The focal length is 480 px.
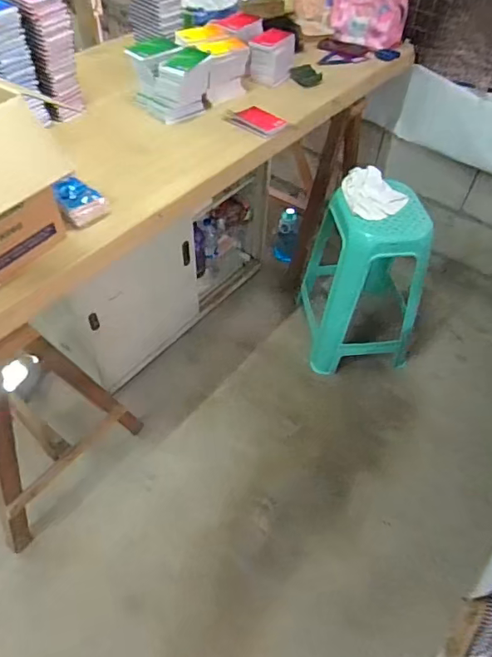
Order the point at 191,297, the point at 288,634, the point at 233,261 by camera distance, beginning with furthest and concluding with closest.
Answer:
the point at 233,261 > the point at 191,297 > the point at 288,634

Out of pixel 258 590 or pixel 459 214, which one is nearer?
pixel 258 590

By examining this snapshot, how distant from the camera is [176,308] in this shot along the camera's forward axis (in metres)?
1.745

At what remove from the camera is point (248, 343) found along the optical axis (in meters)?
1.951

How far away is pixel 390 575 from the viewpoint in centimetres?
141.2

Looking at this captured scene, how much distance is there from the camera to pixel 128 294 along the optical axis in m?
1.484

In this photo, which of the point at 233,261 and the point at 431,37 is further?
the point at 233,261

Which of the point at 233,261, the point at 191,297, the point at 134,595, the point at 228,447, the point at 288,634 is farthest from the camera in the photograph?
the point at 233,261

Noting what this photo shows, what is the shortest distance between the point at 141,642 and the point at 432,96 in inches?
76.35

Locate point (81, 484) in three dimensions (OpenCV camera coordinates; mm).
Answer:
(-496, 468, 1453)

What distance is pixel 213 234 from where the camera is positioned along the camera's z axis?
74.24 inches

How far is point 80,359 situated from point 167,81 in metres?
0.819

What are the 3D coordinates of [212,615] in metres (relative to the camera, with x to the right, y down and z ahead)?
(-0.091, 0.772, 1.305)

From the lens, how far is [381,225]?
4.741ft

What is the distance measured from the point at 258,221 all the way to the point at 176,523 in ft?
3.738

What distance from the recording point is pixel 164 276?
160.1 centimetres

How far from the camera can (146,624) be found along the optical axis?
4.347 feet

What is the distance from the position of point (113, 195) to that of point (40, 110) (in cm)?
35.6

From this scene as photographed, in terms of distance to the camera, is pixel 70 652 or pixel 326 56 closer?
pixel 70 652

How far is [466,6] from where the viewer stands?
1504 millimetres

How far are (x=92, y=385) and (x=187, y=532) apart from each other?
1.678 feet

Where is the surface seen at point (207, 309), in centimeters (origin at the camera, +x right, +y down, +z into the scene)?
(-15.2, -7.3, 190.1)

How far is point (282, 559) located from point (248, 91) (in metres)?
1.395
